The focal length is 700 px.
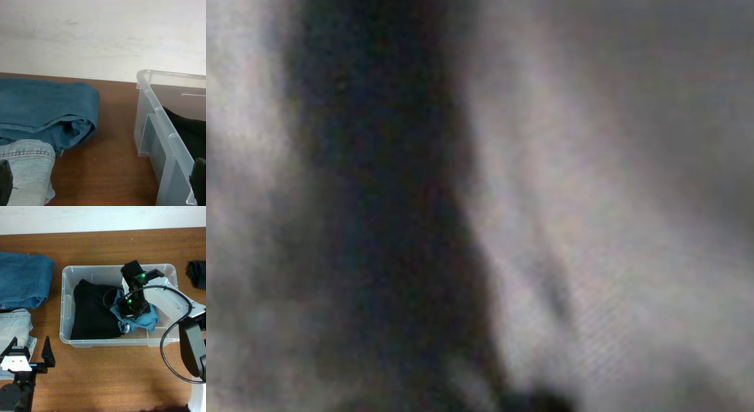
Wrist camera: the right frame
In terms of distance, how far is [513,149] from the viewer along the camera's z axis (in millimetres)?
95

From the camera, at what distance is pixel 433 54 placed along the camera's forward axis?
0.295 ft

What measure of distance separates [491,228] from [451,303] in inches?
0.52

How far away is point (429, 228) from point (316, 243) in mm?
17

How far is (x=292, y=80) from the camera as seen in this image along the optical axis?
0.090 meters

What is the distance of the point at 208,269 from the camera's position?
10.1 centimetres

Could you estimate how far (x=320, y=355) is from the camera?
4.15 inches

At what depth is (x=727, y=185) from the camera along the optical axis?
0.094m

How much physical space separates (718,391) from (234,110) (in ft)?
0.267

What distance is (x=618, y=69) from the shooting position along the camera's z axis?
0.089 metres

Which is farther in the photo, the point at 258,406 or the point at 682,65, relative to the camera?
the point at 258,406

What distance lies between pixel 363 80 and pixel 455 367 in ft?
0.146

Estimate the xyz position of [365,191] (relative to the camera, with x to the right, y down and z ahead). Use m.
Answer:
(-0.016, -0.002, 0.099)

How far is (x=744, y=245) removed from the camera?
0.098 meters

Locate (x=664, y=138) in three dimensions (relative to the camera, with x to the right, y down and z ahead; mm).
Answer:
(25, -9, 92)

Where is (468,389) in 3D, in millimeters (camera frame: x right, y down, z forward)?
(-2, 28, 105)

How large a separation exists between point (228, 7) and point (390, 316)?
0.048m

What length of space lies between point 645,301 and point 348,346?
4.5 centimetres

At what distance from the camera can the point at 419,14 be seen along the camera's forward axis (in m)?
0.087
